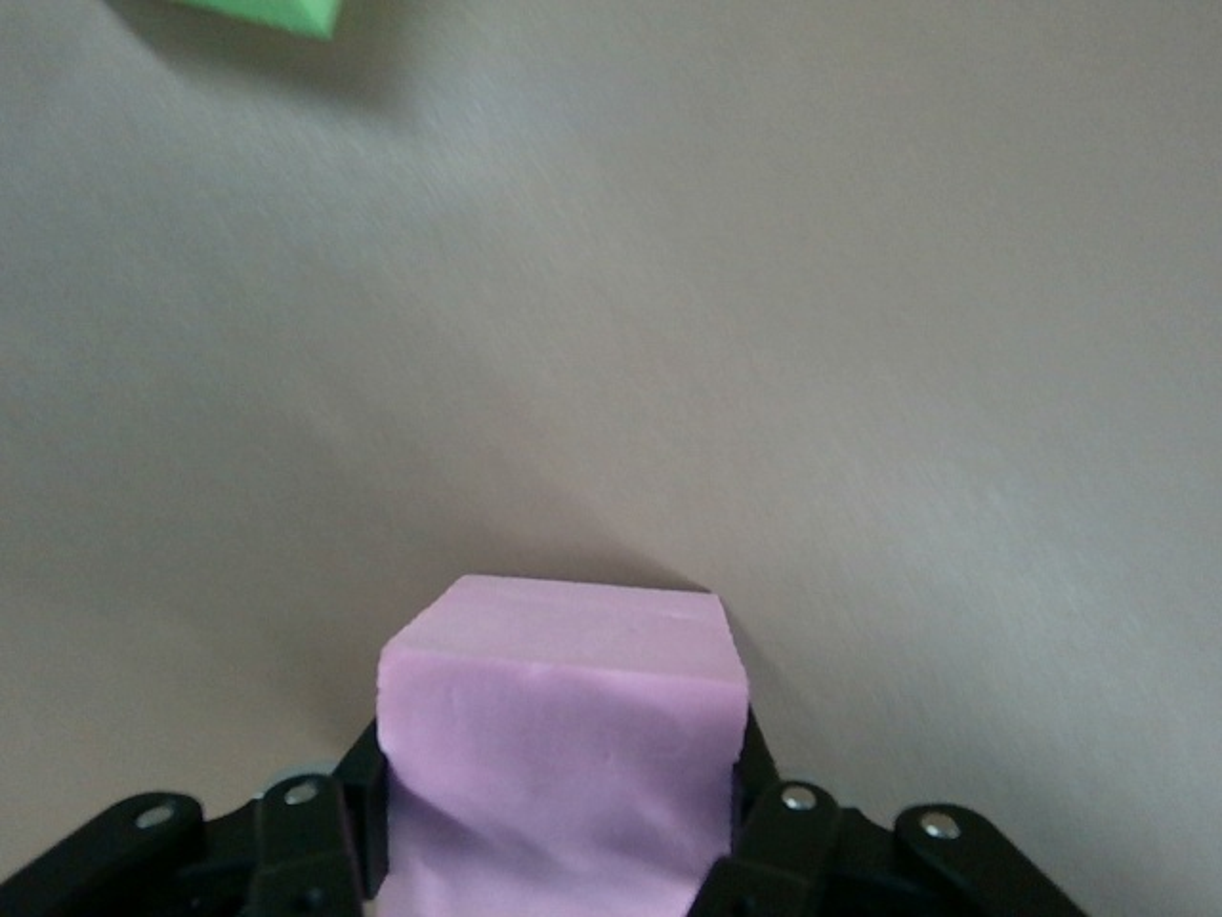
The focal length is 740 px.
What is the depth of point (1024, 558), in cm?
17.9
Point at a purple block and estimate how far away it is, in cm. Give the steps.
Location: (562, 721)
Edges: (382, 746), (739, 746)
Apparent size = 739 - 382 = 357 px
Real size ≈ 5.8 cm
Distance from the camera = focal length · real size / apparent size = 740 · 5.8 / 357 = 12.0 cm
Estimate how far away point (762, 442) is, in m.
0.177
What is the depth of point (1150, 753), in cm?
18.4
